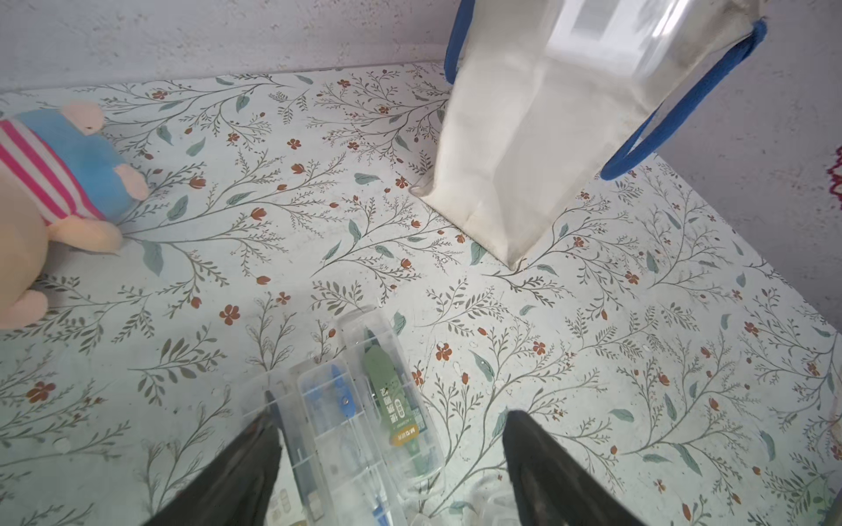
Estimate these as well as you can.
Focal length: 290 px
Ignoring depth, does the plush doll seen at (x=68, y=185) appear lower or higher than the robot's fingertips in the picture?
The plush doll seen at (x=68, y=185) is higher in the picture.
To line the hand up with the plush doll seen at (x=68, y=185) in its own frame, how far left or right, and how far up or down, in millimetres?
Move the gripper 251 millimetres to the left and 35 millimetres up.
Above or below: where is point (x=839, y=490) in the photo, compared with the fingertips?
In the photo, point (x=839, y=490) is below the fingertips.
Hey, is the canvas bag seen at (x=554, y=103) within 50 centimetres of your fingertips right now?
Yes.
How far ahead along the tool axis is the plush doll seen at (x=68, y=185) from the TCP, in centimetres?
16 centimetres ahead.
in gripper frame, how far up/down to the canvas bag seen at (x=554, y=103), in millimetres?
Move the gripper 86 millimetres up.
